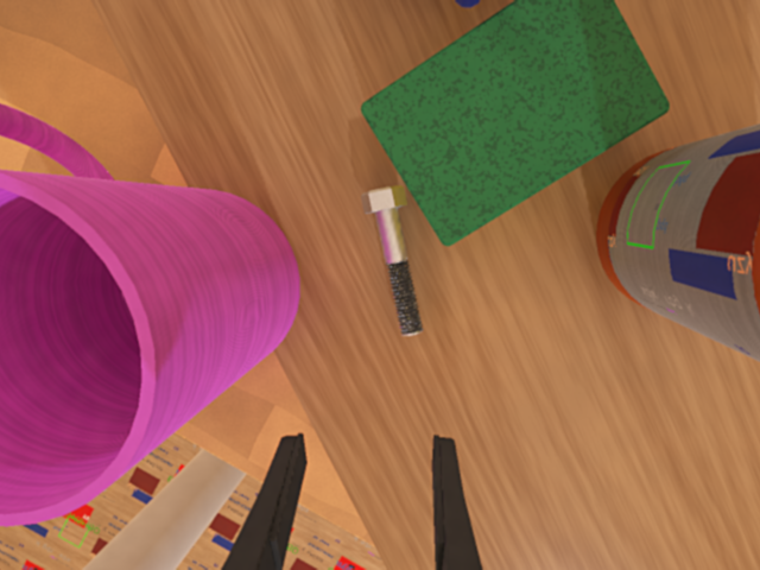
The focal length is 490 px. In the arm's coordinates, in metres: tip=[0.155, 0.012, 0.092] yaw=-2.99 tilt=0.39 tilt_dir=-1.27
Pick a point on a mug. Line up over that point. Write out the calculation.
Mug: at (62, 322)
Where the gripper would land: (399, 350)
Offset right in the picture ≈ -0.121 m
Offset up in the picture ≈ 0.017 m
Picture right, in the arm's axes = (cos(yaw), sin(yaw)) = (cos(-2.99), sin(-2.99)) = (-0.989, -0.151)
Picture up, in the arm's axes = (-sin(yaw), cos(yaw)) = (0.151, -0.989)
Move = offset right · picture right + offset up · picture up = -0.121 · (-0.989, -0.151) + 0.017 · (0.151, -0.989) = (0.122, 0.001) m
Target = tip + move = (0.155, 0.012) + (0.122, 0.001) = (0.277, 0.013) m
Length of the move = √(0.122² + 0.001²) = 0.122 m
Lined up before moving (within 0.02 m)? 0.122 ≥ 0.02, so no
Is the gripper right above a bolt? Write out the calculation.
Bolt: at (394, 253)
Where the gripper would land: (399, 350)
Offset right in the picture ≈ -0.001 m
Offset up in the picture ≈ 0.044 m
Picture right, in the arm's axes = (cos(yaw), sin(yaw)) = (cos(-2.99), sin(-2.99)) = (-0.989, -0.151)
Picture up, in the arm's axes = (-sin(yaw), cos(yaw)) = (0.151, -0.989)
Move = offset right · picture right + offset up · picture up = -0.001 · (-0.989, -0.151) + 0.044 · (0.151, -0.989) = (0.008, -0.043) m
Target = tip + move = (0.155, 0.012) + (0.008, -0.043) = (0.163, -0.031) m
Length of the move = √(0.008² + (-0.043)²) = 0.044 m
Lined up (within 0.02 m)? 0.044 ≥ 0.02, so no
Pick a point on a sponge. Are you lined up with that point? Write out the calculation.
Sponge: at (513, 108)
Where the gripper would land: (399, 350)
Offset right in the picture ≈ 0.041 m
Offset up in the picture ≈ 0.096 m
Picture right, in the arm's axes = (cos(yaw), sin(yaw)) = (cos(-2.99), sin(-2.99)) = (-0.989, -0.151)
Picture up, in the arm's axes = (-sin(yaw), cos(yaw)) = (0.151, -0.989)
Move = offset right · picture right + offset up · picture up = 0.041 · (-0.989, -0.151) + 0.096 · (0.151, -0.989) = (-0.026, -0.101) m
Target = tip + move = (0.155, 0.012) + (-0.026, -0.101) = (0.129, -0.089) m
Length of the move = √((-0.026)² + (-0.101)²) = 0.104 m
Lined up (within 0.02 m)? 0.104 ≥ 0.02, so no
